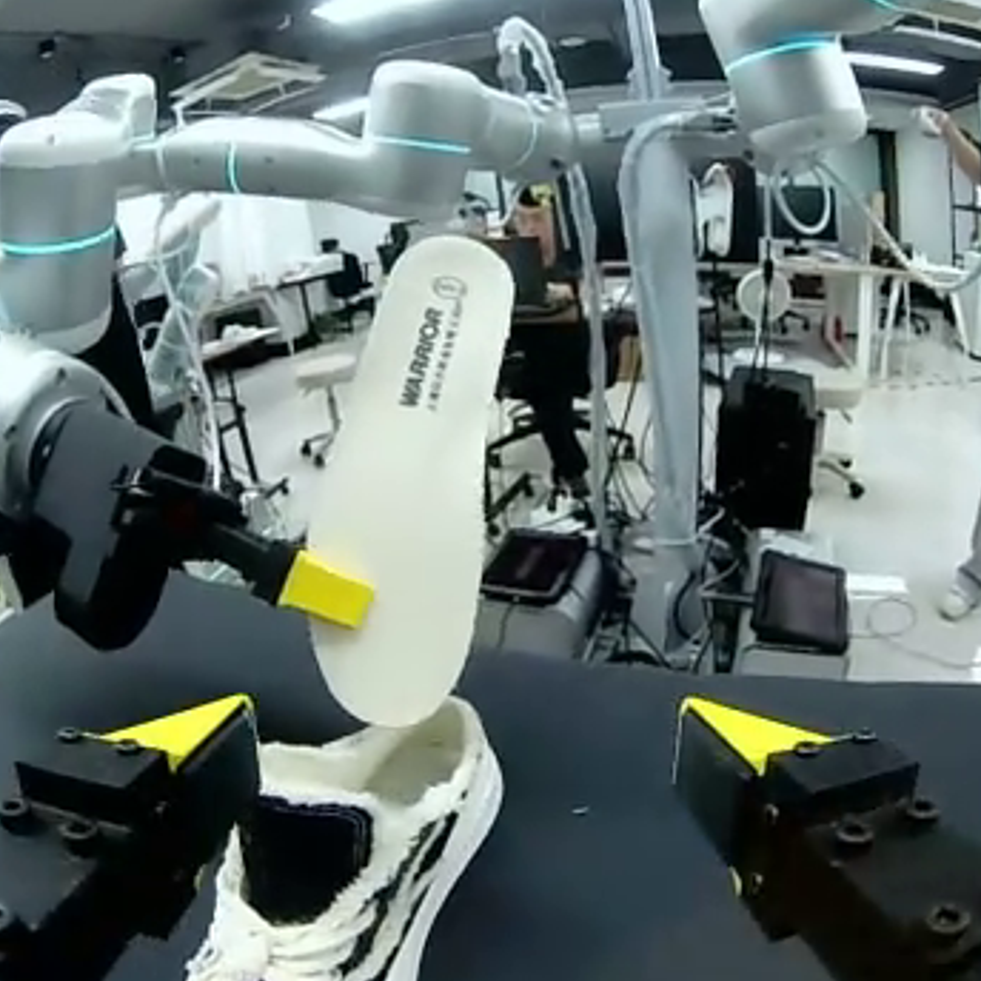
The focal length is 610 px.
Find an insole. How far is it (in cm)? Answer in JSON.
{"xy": [397, 509], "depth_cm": 27.9}
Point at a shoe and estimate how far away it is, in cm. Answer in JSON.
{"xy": [323, 888], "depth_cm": 18.9}
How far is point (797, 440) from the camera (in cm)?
130.6
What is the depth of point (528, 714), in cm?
38.0
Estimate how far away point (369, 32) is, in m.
3.421
